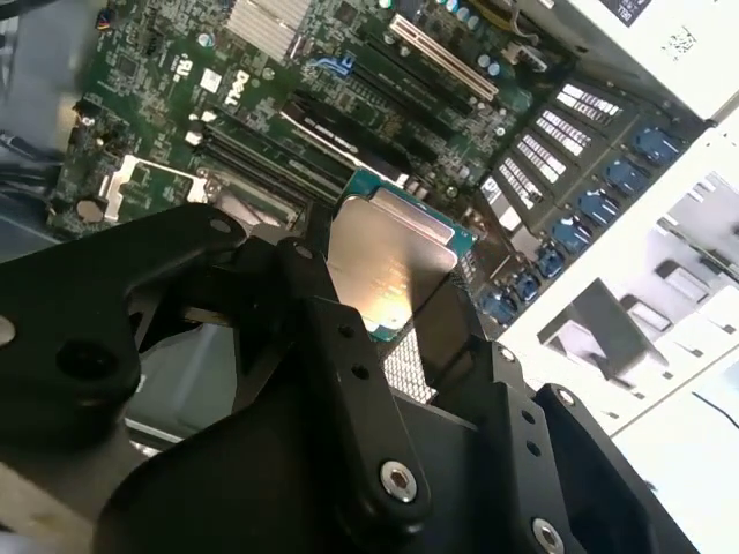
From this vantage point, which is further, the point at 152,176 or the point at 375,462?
the point at 152,176

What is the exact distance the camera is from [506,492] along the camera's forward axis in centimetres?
7.2

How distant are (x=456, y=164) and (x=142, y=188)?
25.3 centimetres

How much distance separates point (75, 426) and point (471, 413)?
0.242ft

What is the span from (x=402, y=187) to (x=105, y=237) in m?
0.235

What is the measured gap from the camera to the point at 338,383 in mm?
73

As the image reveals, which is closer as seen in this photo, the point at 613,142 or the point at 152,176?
the point at 613,142

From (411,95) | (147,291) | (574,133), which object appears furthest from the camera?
(411,95)

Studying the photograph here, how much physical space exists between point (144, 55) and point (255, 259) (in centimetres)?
28.7

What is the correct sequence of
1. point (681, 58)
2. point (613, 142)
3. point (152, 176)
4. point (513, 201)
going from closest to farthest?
point (681, 58) < point (613, 142) < point (513, 201) < point (152, 176)

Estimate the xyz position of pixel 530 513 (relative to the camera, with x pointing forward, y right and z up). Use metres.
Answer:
(0.068, 0.024, -0.036)

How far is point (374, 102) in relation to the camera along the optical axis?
333 mm

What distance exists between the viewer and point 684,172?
0.206m

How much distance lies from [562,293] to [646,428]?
455mm

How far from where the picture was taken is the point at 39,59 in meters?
0.329

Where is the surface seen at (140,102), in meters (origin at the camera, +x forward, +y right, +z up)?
(0.333, -0.168, 0.128)

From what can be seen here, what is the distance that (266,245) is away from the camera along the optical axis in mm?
116

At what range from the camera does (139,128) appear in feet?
1.124

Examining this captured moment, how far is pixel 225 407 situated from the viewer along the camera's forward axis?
356mm

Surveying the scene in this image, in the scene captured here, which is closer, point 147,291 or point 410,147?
point 147,291

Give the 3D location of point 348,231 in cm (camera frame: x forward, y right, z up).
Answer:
(14.0, -0.6, 1.4)

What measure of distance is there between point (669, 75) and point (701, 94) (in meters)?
0.018

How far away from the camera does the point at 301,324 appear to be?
8.8 centimetres
